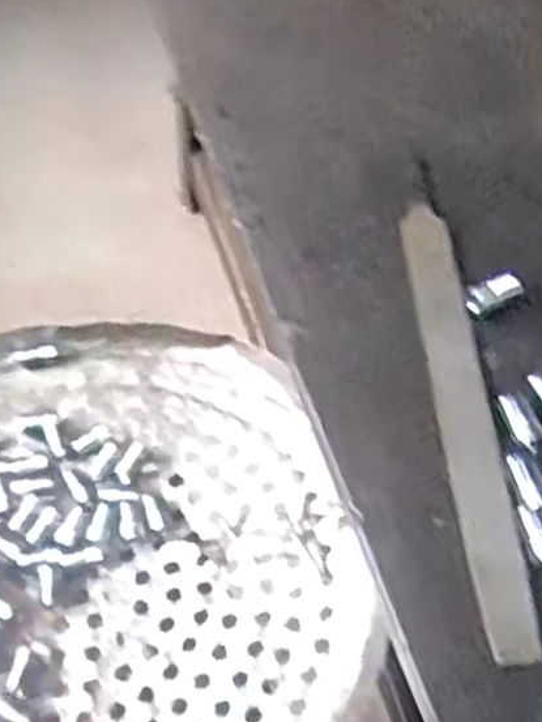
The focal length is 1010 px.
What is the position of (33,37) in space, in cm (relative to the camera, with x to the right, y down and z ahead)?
(-34.6, -47.3, 149.4)

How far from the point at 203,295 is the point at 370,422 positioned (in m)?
0.915

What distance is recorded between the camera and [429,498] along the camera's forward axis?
45.5cm

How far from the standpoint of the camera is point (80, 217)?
1.433 meters

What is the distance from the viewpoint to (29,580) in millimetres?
655

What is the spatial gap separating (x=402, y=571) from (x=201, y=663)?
0.724 feet

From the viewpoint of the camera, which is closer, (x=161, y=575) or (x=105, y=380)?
(x=161, y=575)

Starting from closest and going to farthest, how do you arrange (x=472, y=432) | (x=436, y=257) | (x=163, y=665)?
1. (x=472, y=432)
2. (x=436, y=257)
3. (x=163, y=665)

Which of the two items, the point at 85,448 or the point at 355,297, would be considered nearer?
the point at 355,297

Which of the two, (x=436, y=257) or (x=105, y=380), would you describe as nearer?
(x=436, y=257)

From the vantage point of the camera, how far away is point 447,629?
426 mm

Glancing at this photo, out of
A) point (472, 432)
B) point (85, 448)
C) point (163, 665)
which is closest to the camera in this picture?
point (472, 432)

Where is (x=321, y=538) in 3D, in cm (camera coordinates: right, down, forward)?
(3.3, 11.3, 64.0)

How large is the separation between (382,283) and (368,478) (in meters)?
0.110

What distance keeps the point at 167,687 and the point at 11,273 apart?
892mm

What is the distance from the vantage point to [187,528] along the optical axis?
681 mm

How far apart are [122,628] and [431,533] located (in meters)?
0.269

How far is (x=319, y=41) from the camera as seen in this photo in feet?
2.258

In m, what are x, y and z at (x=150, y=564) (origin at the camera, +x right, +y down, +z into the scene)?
(-0.079, 0.134, 0.664)

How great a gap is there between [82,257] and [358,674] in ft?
3.079

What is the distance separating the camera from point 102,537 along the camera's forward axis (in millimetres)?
668

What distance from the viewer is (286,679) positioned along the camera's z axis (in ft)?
1.974

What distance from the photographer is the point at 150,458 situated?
0.711m
